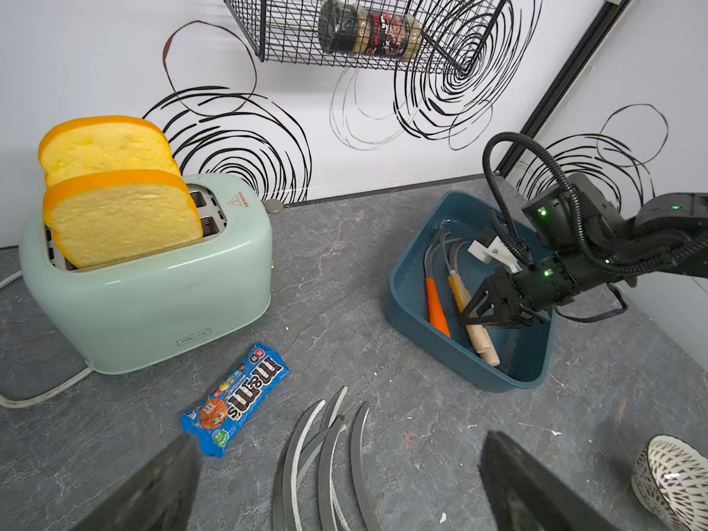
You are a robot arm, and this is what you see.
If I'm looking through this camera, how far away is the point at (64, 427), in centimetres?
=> 31
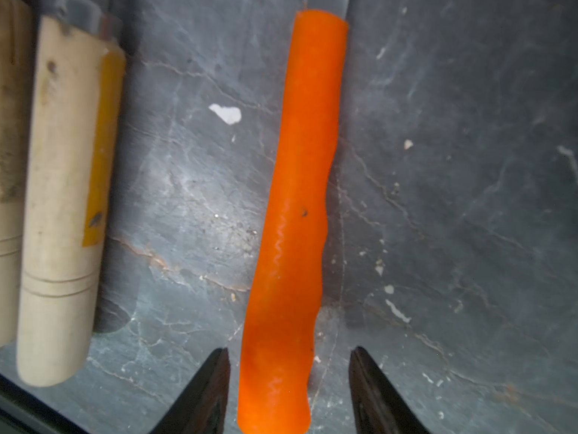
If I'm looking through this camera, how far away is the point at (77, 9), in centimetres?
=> 7
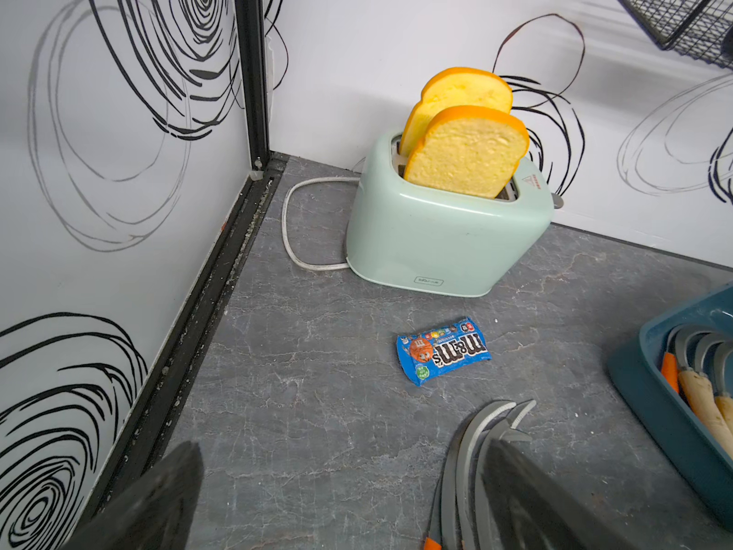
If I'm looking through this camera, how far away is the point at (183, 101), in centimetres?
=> 33
